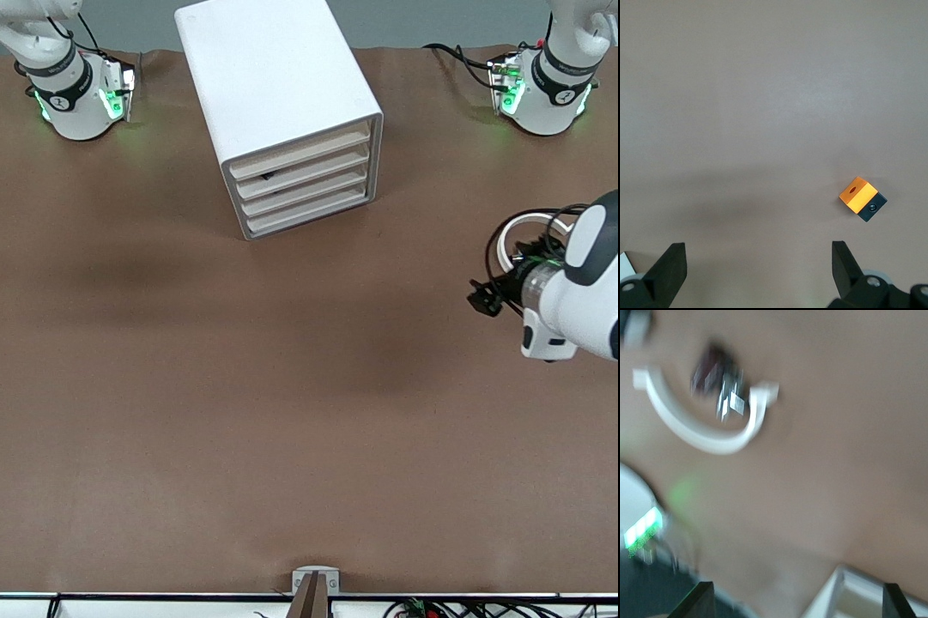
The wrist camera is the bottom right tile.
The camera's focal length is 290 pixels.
Question: Estimate the gripper-frame move that brings the fingertips to the curved strip at (x=709, y=441).
(A) left: 0.139 metres, up: 0.109 metres, forward: 0.245 metres
(B) right: 0.139 metres, down: 0.109 metres, forward: 0.245 metres
(C) right: 0.139 metres, up: 0.109 metres, forward: 0.245 metres
(D) left: 0.139 metres, down: 0.109 metres, forward: 0.245 metres
Answer: (A)

